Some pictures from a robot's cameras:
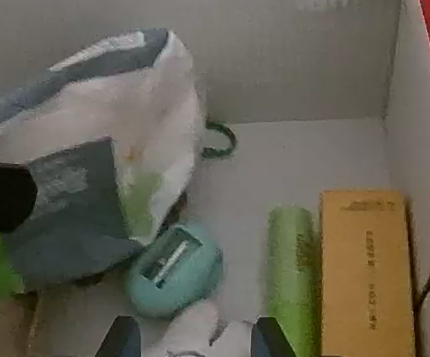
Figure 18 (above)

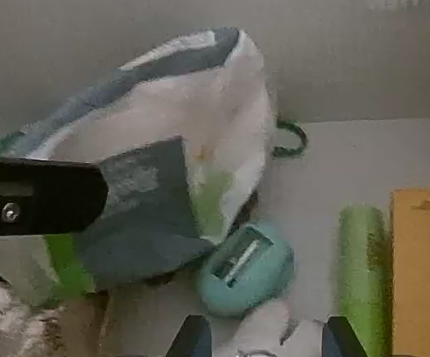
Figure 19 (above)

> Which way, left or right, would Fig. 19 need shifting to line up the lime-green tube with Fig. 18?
left
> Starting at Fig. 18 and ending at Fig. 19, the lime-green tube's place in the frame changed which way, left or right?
right
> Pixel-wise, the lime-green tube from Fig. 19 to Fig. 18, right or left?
left
